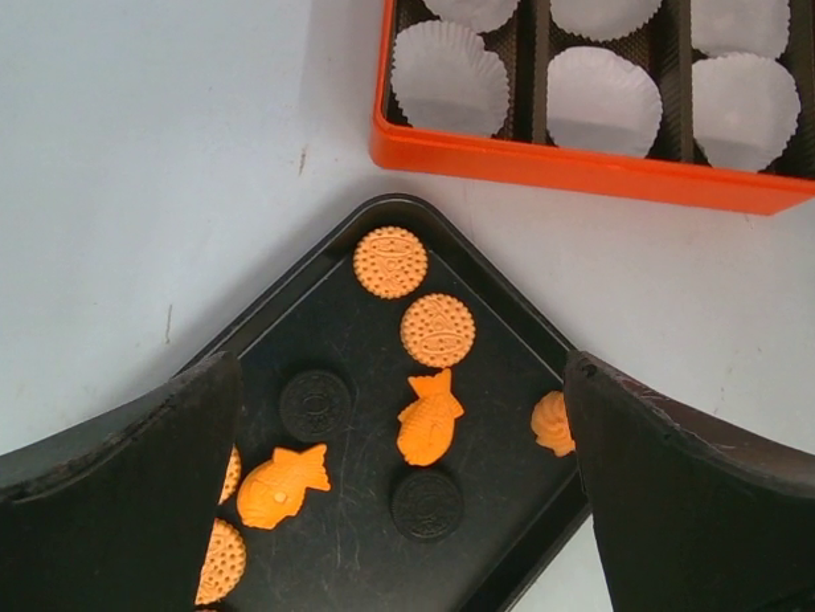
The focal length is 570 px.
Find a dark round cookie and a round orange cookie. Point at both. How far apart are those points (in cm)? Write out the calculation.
Dark round cookie: pixel (426, 502), depth ≈ 35.2 cm
Round orange cookie: pixel (438, 323), depth ≈ 37.5 cm
Gap across the image ≈ 11.0 cm
Depth gap = 37.5 - 35.2 = 2.3 cm
Total distance = √(gap across the image² + depth gap²) = √(11.0² + 2.3²) = 11.2 cm
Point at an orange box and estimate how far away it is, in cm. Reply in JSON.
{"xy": [667, 180], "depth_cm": 37.4}
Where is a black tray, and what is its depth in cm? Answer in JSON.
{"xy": [336, 562], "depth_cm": 35.1}
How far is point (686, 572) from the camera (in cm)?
8.4
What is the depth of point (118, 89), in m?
0.39
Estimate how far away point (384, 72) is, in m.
0.36
